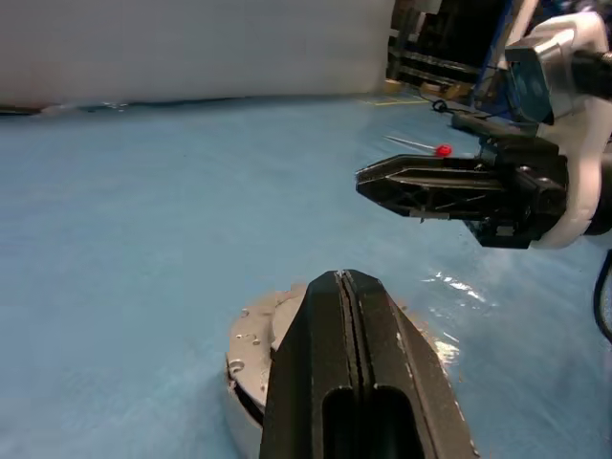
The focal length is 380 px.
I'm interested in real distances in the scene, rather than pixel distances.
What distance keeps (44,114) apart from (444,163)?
19.66 inches

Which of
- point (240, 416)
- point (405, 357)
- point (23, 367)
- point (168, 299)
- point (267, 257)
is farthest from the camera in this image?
point (267, 257)

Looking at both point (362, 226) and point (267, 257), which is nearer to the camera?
point (267, 257)

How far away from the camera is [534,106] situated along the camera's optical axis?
0.182 meters

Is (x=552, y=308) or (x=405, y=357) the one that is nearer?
(x=405, y=357)

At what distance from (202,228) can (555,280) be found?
0.330 meters

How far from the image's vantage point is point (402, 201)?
0.185 m

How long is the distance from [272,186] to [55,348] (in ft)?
0.854

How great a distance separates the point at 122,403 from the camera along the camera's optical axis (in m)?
0.176

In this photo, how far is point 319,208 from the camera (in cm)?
38.5

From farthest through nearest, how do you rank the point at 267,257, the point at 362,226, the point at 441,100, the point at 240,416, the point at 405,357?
the point at 441,100 → the point at 362,226 → the point at 267,257 → the point at 240,416 → the point at 405,357

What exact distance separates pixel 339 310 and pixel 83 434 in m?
0.152

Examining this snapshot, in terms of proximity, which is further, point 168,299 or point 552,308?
point 552,308

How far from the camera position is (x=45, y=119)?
450 mm

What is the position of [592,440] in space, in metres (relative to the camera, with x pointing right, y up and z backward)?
(0.159, -0.116, -0.209)

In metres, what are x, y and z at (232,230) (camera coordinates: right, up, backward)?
(-0.065, 0.003, -0.321)

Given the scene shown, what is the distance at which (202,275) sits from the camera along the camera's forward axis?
0.871ft

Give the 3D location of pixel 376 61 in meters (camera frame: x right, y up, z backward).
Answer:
(0.168, 0.437, -0.935)

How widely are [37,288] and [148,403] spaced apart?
0.112 m

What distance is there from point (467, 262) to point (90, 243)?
0.318m

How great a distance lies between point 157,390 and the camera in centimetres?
18.5

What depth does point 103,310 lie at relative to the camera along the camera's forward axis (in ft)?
0.725

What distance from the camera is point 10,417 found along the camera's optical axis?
0.161 metres
